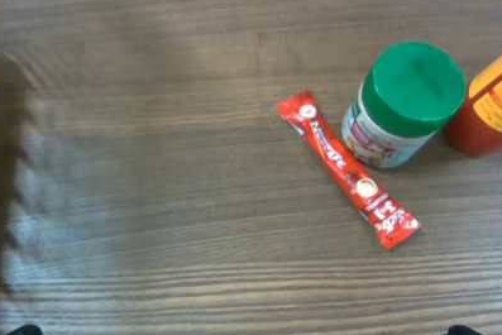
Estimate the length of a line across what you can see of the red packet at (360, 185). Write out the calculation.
Physical span: about 15.5 cm
Edge pixels: (288, 99), (405, 239)
Span in pixels = sqrt((405 - 288)^2 + (239 - 99)^2) = 182 px
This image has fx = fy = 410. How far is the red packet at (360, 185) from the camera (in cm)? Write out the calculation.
Distance = focal length * physical span / span in pixels = 410 * 15.5 / 182 = 34.9 cm
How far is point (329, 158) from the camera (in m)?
0.34
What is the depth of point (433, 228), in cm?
33.7
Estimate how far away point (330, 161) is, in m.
0.34
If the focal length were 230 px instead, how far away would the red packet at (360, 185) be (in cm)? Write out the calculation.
Distance = focal length * physical span / span in pixels = 230 * 15.5 / 182 = 19.6 cm
